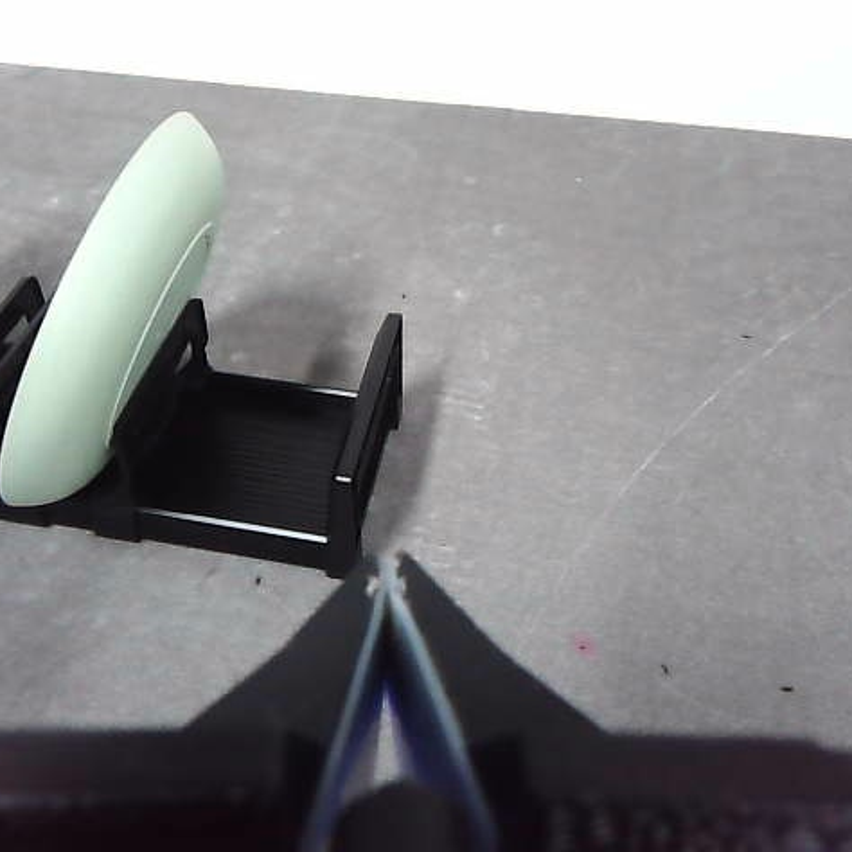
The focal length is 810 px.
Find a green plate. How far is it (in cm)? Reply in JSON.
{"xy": [114, 331], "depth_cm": 30.7}
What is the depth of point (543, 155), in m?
0.699
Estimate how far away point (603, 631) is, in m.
0.388
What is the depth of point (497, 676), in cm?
9.0
